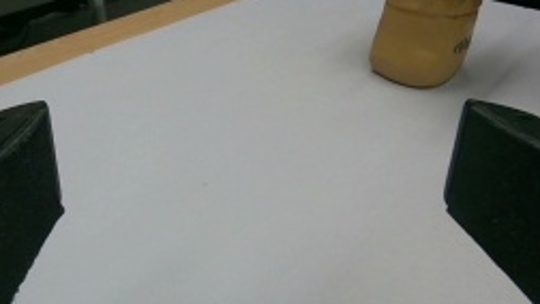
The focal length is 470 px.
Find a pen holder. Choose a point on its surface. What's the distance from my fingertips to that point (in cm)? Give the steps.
Where the fingertips would meet: at (262, 154), depth ≈ 11.2 cm
Pen holder: at (423, 33), depth ≈ 35.2 cm
Forward = object depth − fingertip depth = 35.2 − 11.2 = 24.0 cm
Right of the fingertips ≈ 14.3 cm
Down from the fingertips ≈ -8.8 cm
Distance = √(forward² + right² + down²) = √(24.0² + 14.3² + (-8.8)²) = 29.3 cm
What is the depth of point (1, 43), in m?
2.007
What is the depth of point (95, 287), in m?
0.225
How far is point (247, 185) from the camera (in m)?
0.285
